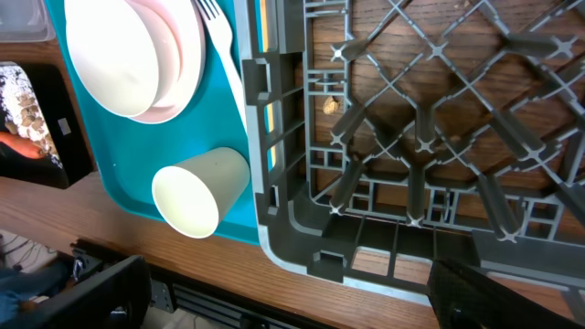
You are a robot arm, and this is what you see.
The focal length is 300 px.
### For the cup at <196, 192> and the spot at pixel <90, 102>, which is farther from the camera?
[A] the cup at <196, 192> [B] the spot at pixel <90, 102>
B

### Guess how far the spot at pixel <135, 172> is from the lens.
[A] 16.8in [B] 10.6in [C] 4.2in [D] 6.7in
A

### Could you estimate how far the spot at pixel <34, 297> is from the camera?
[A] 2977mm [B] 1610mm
B

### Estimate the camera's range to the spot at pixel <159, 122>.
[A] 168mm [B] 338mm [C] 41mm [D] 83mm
B

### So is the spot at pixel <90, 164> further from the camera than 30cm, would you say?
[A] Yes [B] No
A

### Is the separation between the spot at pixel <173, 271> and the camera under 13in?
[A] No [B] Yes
A

